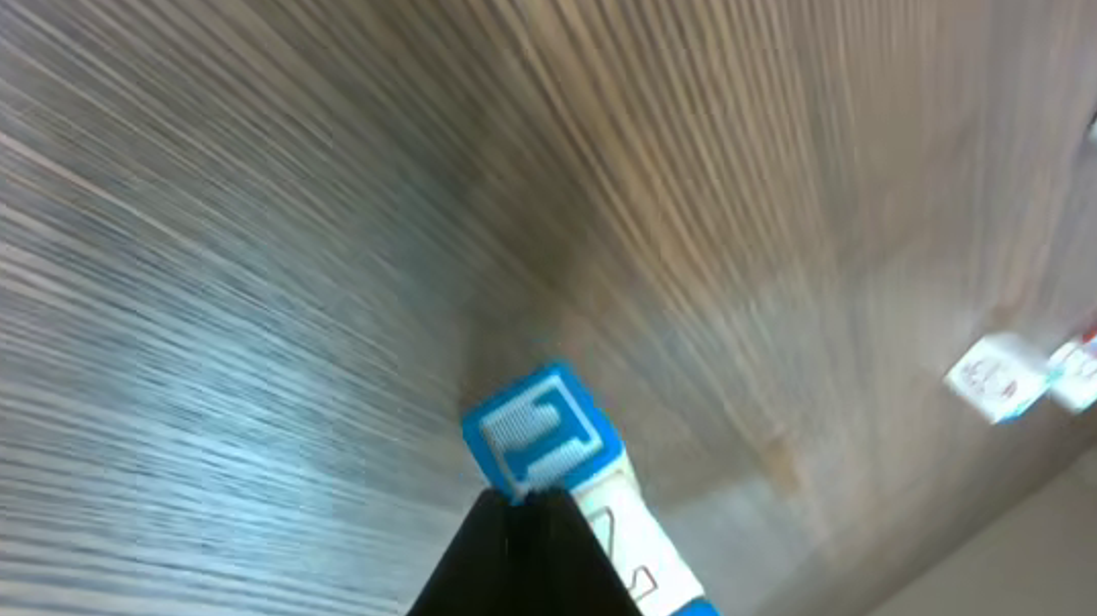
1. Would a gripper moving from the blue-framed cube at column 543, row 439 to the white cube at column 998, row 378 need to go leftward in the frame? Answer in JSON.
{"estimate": "no"}
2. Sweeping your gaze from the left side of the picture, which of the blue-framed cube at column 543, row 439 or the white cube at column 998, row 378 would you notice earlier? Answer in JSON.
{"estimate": "the blue-framed cube"}
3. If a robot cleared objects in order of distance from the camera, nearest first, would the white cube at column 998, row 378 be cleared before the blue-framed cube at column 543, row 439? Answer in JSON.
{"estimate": "no"}
